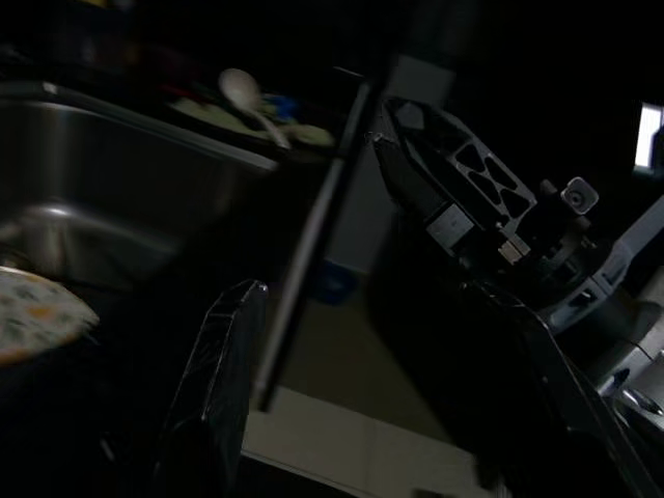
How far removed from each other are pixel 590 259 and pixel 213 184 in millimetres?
517

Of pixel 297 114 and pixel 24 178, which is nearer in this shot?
pixel 24 178

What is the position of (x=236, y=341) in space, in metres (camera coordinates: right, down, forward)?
(-0.019, 0.020, 0.082)

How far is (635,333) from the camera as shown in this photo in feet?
0.50

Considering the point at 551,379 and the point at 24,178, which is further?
the point at 24,178

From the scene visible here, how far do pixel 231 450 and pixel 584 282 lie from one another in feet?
0.40

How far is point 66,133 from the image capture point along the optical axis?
0.57 m

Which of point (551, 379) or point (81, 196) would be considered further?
point (81, 196)

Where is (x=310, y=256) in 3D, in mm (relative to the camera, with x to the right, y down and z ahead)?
(-50, 36, 906)

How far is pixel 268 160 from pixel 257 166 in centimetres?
1.7

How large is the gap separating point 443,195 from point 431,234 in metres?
0.02

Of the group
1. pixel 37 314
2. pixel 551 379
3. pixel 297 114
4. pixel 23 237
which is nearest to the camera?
pixel 551 379

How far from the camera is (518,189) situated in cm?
14.7

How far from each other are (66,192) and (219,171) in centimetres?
22.5

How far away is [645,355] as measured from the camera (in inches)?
5.88

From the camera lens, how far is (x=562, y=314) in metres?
0.14

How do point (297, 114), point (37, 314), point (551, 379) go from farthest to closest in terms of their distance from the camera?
point (297, 114) → point (37, 314) → point (551, 379)

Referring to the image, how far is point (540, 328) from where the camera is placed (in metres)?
0.08

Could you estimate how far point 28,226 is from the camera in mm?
579

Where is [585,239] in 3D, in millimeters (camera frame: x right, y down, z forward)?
(87, 0, 144)

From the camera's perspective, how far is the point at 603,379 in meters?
0.15

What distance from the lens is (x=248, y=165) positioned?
1.897 ft
